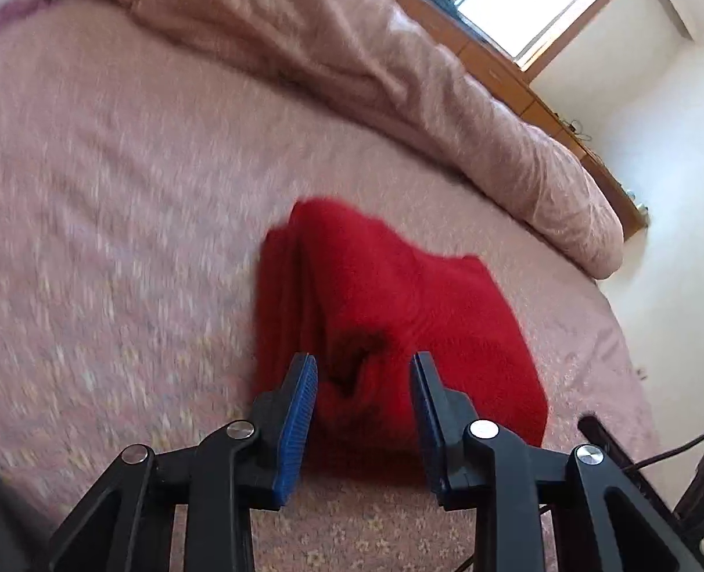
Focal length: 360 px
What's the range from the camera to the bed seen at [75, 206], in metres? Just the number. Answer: 0.184
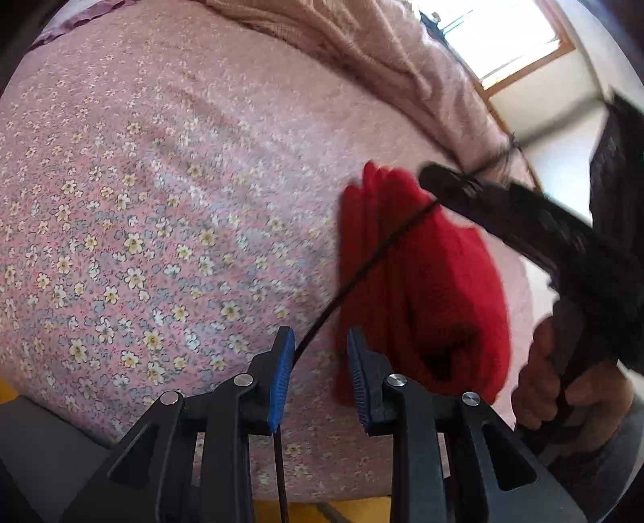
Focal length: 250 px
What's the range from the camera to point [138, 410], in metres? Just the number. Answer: 0.082
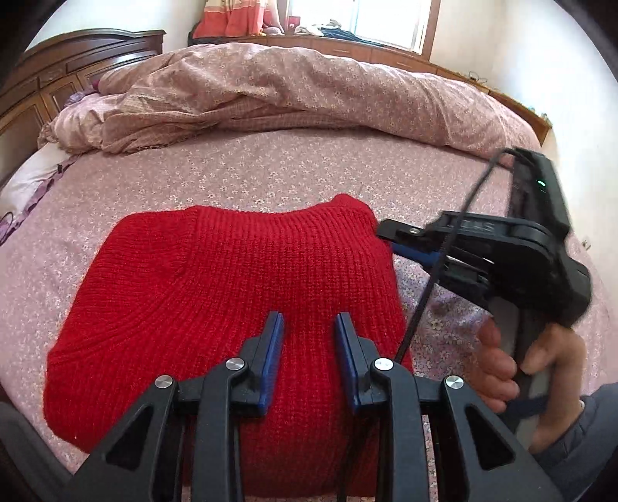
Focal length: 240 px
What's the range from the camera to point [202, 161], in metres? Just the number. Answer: 0.340
